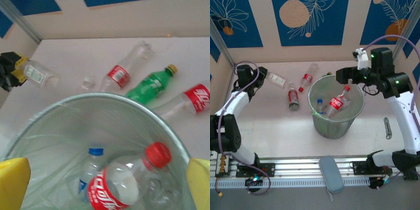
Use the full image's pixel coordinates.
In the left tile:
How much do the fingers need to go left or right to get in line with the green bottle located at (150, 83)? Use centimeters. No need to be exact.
right: 11
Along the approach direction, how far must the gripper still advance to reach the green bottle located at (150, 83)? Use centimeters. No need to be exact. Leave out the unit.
37
